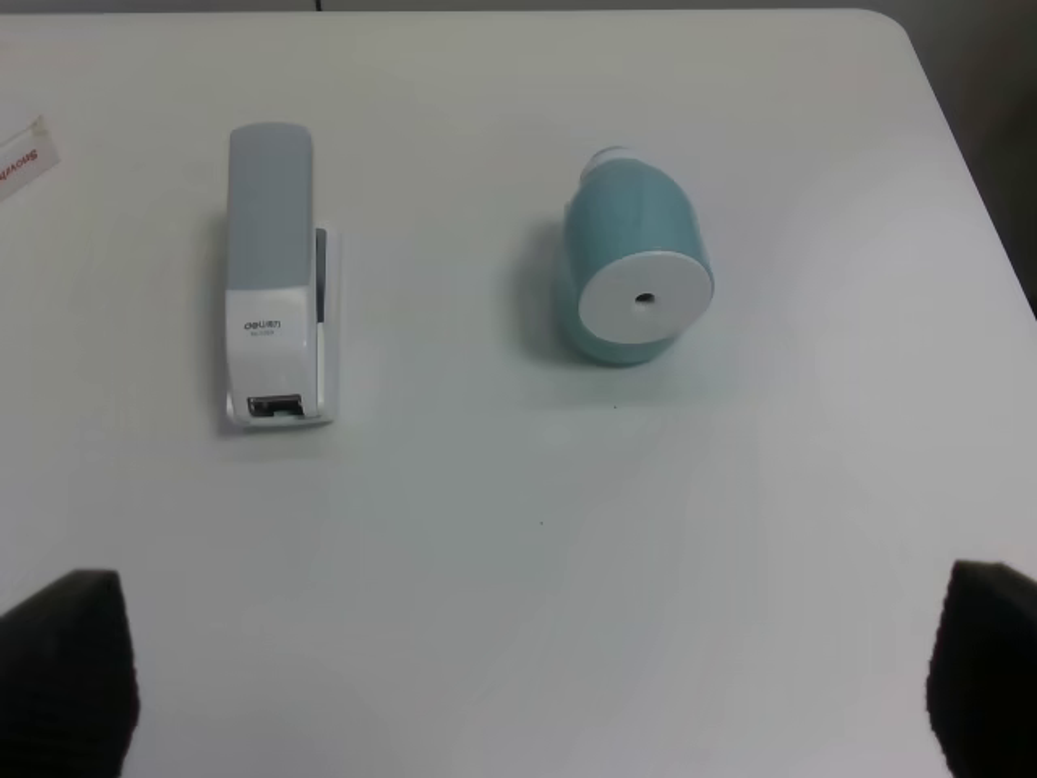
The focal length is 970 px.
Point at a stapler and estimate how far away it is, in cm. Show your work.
Pixel: (282, 260)
Edge pixels: (282, 123), (282, 425)
Size in the image = 425 - 123 = 302 px
True size: about 14.0 cm
Depth = focal length * true size / size in the image = 970 * 14.0 / 302 = 45.0 cm
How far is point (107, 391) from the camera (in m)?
0.46
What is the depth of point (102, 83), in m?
0.60
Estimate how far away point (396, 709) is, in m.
0.38
